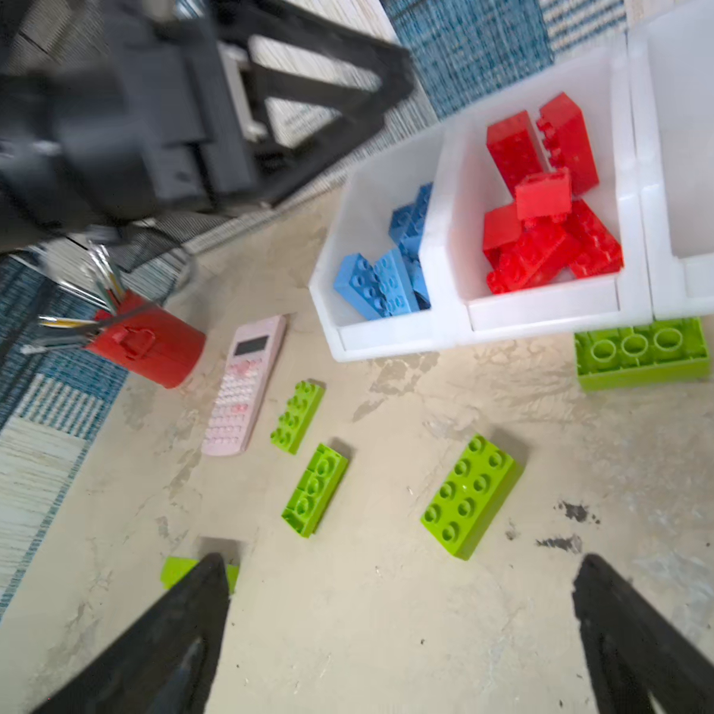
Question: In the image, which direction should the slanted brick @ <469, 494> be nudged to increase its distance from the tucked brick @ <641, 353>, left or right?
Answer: left

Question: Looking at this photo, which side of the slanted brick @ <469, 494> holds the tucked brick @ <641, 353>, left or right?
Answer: right

